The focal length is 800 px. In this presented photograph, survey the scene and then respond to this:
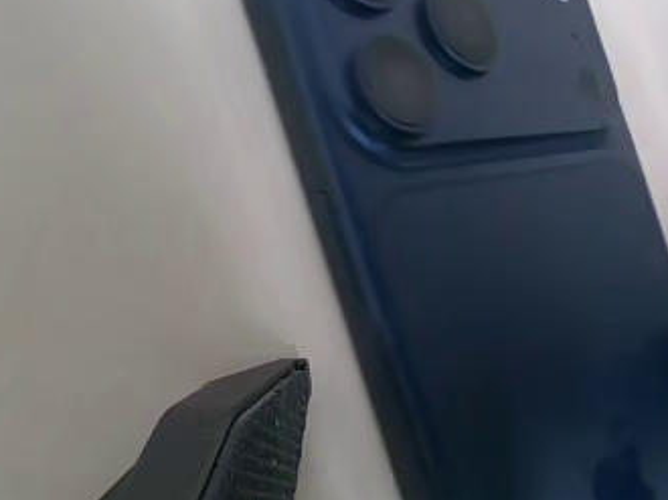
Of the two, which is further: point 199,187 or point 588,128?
point 588,128

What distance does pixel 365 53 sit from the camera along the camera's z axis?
0.384 ft

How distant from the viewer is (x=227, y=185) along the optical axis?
11.0 cm

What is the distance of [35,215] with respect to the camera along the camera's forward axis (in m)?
0.10

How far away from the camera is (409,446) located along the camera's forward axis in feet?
0.35

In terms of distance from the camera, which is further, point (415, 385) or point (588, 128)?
point (588, 128)

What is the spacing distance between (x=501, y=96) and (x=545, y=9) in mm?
28

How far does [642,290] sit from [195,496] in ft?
0.33

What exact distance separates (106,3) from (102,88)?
0.48 inches

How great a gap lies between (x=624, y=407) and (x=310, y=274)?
0.06 meters

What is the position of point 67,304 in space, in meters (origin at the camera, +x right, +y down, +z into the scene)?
(-0.029, 0.006, 0.094)

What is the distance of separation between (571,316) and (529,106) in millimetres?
37

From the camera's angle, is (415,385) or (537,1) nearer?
(415,385)

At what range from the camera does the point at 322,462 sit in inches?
4.10

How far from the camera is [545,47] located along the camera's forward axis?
14.5cm

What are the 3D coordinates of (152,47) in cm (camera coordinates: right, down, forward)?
(-2.3, -2.6, 11.1)

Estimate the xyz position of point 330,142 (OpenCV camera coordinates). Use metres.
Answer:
(0.000, -0.014, 0.111)

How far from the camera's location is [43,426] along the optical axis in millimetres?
89

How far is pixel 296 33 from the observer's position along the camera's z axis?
11.4 centimetres

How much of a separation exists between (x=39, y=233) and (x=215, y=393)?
0.089 feet

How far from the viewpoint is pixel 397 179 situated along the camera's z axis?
11.4cm
